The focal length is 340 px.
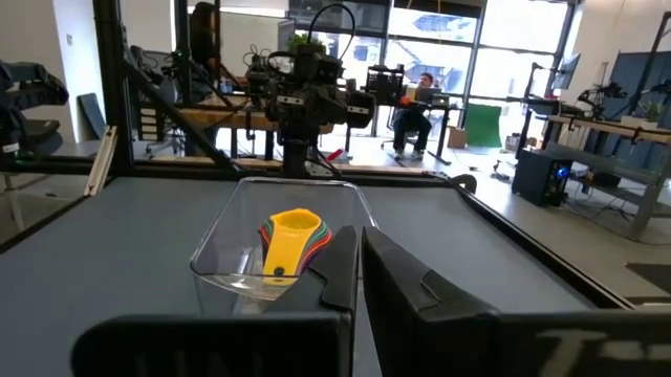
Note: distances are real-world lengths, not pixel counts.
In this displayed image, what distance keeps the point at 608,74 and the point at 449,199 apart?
423.5 centimetres

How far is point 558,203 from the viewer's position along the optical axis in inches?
137.46

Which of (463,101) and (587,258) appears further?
(463,101)

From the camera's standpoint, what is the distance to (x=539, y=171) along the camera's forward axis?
344.0 centimetres

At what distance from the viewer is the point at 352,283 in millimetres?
71

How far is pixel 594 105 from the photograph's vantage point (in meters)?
3.246

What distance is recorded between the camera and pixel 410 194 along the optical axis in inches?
30.44

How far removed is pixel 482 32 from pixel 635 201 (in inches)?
100.18

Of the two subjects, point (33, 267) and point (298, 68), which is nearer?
point (33, 267)

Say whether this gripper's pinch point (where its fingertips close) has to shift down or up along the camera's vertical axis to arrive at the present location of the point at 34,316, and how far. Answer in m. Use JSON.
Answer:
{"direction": "down", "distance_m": 0.103}

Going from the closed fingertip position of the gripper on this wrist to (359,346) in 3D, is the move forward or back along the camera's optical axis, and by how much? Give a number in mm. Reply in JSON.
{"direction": "forward", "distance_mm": 224}

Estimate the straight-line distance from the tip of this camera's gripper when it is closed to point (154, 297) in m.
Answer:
0.342

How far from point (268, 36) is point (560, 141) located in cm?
319.7

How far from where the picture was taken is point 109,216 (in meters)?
0.526

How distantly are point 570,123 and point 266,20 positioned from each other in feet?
9.467

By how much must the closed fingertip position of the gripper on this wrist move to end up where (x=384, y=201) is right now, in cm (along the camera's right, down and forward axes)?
(9.3, 0.6, 60.3)

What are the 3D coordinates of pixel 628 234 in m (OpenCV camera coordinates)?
(2.549, 0.386, 2.945)

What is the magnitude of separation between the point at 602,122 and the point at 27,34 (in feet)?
16.982

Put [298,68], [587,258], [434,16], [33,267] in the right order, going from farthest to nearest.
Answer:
1. [434,16]
2. [587,258]
3. [298,68]
4. [33,267]

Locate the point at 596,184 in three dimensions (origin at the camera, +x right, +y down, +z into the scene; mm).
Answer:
(2540, -45, 3301)

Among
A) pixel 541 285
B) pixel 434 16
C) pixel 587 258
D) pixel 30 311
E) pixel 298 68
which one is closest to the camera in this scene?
pixel 30 311

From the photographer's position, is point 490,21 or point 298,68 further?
point 490,21

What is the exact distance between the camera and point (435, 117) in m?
4.211

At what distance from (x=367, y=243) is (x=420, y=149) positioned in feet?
13.392

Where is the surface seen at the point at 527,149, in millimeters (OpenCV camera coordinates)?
(2022, -420, 3567)

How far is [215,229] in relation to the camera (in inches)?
12.53

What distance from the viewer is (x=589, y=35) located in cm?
385.5
